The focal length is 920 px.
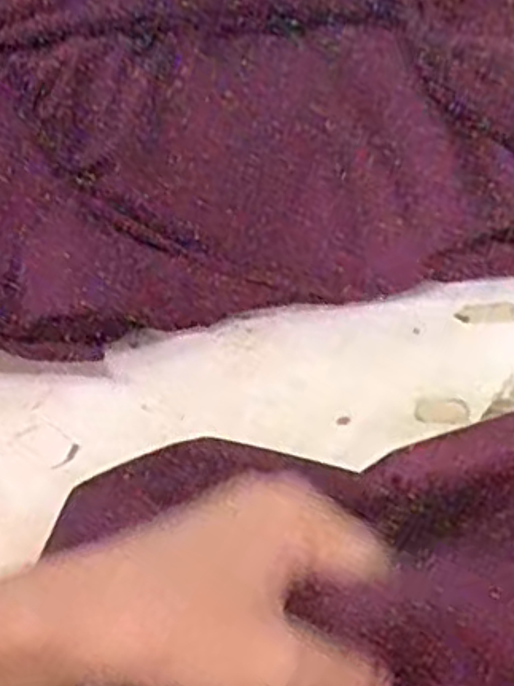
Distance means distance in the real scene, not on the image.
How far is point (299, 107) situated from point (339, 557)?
1.664 feet

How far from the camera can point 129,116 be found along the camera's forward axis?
669 mm

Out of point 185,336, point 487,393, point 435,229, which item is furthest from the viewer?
point 435,229

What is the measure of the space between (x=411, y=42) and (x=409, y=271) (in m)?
0.178

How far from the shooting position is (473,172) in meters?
0.750

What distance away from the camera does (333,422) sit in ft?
1.869

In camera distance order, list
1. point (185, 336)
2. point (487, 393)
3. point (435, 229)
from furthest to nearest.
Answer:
1. point (435, 229)
2. point (185, 336)
3. point (487, 393)

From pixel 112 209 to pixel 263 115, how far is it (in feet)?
0.467

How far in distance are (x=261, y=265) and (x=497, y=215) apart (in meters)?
0.195

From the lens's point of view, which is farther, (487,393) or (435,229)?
(435,229)

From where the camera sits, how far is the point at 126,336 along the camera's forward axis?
0.643 metres

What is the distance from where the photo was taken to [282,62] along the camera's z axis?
2.367ft

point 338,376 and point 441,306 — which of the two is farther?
point 441,306

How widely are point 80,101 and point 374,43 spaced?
0.235 metres

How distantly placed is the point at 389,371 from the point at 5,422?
0.249 meters

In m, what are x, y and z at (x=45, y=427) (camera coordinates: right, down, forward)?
(-0.135, 0.053, 0.574)

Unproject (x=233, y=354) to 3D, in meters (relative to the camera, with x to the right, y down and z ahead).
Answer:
(-0.017, 0.008, 0.627)

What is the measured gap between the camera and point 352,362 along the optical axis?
2.014 ft

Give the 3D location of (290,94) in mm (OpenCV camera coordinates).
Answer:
(23, -182, 716)

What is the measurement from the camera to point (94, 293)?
2.103 ft

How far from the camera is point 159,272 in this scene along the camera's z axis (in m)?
0.651

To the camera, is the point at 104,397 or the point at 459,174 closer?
the point at 104,397

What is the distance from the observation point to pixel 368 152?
0.730m
